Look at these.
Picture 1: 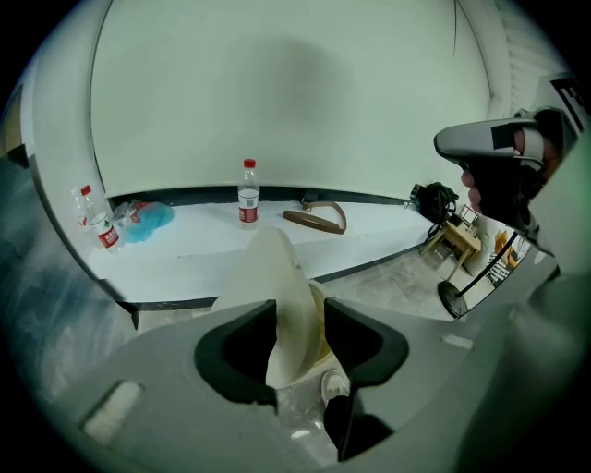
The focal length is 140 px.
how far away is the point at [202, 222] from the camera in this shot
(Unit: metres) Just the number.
0.452
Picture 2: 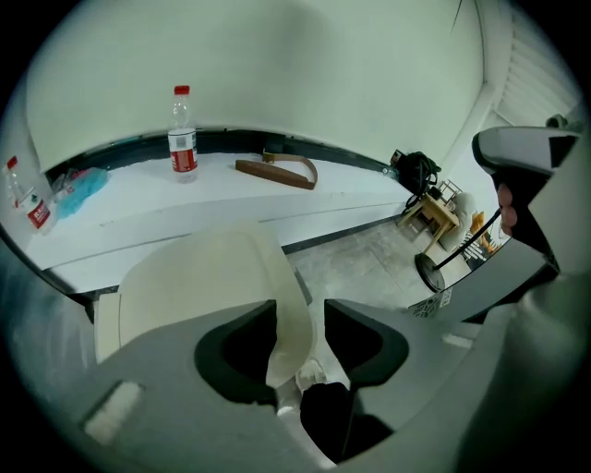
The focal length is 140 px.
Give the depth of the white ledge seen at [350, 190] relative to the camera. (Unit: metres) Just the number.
0.544
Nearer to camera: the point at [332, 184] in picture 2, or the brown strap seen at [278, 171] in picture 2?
brown strap seen at [278, 171] in picture 2
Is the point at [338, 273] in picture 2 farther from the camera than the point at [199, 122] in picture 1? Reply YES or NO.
YES
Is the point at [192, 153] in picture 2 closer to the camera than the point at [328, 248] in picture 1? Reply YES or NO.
YES
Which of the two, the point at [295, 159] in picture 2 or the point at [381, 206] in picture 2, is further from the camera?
point at [381, 206] in picture 2
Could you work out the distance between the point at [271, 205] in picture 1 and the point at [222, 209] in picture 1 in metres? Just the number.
0.216
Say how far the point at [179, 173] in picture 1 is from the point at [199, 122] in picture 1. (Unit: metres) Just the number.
0.178
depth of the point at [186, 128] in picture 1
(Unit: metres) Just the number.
0.291
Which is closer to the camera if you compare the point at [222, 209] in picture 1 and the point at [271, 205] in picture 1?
point at [222, 209] in picture 1
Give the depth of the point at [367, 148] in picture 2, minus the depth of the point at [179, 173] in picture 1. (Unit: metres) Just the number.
0.281
